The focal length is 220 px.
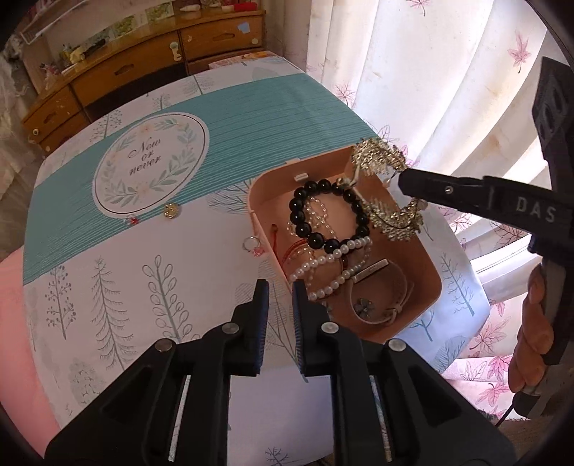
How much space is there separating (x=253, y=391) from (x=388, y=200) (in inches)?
8.66

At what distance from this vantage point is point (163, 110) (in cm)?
31.8

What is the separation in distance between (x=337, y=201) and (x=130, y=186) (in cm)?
26.7

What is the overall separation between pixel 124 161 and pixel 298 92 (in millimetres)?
313

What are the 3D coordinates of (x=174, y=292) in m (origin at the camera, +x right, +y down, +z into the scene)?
(-0.105, 0.066, 0.192)

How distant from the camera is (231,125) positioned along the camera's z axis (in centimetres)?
29.4

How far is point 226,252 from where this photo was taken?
21.3cm

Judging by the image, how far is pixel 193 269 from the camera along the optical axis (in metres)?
0.204

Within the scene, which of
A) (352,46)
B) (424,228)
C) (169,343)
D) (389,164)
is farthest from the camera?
(352,46)

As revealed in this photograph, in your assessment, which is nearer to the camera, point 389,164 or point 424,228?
point 389,164

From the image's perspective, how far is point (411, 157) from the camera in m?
0.431

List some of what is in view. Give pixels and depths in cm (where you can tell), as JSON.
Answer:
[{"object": "black bead bracelet", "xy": [305, 229]}, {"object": "flower charm", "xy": [365, 307], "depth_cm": 17.9}, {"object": "pink jewelry box", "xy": [423, 257], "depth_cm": 17.3}, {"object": "pearl bracelet", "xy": [333, 253]}, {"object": "pink stone", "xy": [253, 246], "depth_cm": 21.7}, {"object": "gold stud", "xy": [170, 210], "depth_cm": 22.6}]

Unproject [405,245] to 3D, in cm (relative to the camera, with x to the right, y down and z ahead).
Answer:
(12.4, 2.0, 19.3)

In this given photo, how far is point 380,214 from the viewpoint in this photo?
14.8 cm

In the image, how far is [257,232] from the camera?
0.207m

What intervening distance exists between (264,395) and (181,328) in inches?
3.93

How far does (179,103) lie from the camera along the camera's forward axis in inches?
12.81

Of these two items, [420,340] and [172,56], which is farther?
[172,56]
